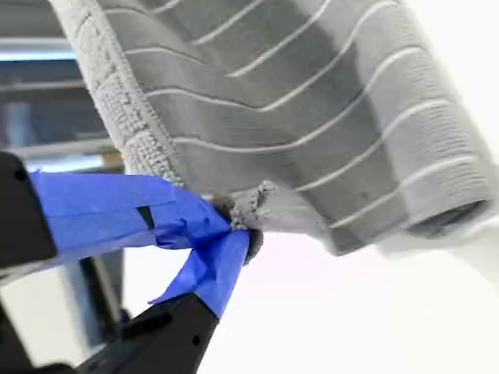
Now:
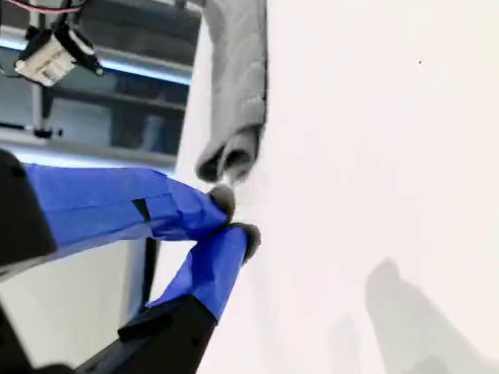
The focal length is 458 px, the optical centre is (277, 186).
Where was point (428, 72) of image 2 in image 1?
out of view
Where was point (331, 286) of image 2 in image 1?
out of view
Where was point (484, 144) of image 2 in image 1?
out of view
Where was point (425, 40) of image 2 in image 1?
out of view
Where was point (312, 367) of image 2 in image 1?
out of view
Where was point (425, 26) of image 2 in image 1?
out of view
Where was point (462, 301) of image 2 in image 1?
out of view
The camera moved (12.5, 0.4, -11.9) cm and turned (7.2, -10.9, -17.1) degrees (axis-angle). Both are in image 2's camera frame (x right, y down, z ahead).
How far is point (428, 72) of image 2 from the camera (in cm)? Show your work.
Same point in image 1: out of view, so can't triangulate
Depth ≈ 14.3 cm
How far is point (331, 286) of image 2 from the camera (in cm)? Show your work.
Same point in image 1: out of view, so can't triangulate
Depth ≈ 18.0 cm
